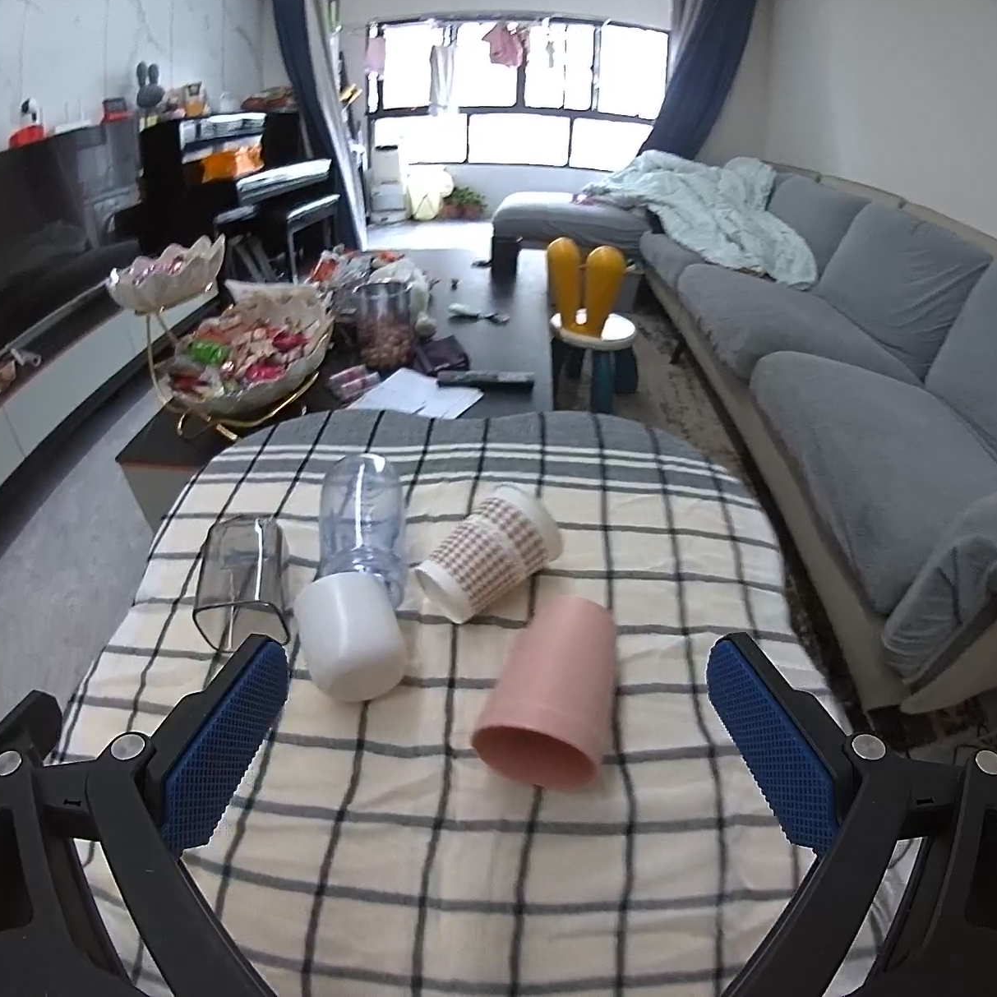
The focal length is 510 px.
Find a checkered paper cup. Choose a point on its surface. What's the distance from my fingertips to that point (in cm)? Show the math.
Where the fingertips would meet: pixel (502, 633), depth: about 12.9 cm
Checkered paper cup: pixel (510, 535), depth: about 35.4 cm
Ahead = object depth - fingertip depth = 35.4 - 12.9 = 22.5 cm
Right of the fingertips: about 0.8 cm
Down from the fingertips: about -0.8 cm
Total distance = sqrt(ahead^2 + right^2 + down^2) = sqrt(22.5^2 + 0.8^2 + (-0.8)^2) = 22.5 cm
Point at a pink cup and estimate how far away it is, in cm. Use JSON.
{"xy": [542, 727], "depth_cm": 23.2}
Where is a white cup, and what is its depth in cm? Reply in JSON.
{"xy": [355, 649], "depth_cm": 28.6}
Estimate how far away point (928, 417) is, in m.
0.830
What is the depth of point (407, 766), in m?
0.278
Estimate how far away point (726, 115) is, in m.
2.336
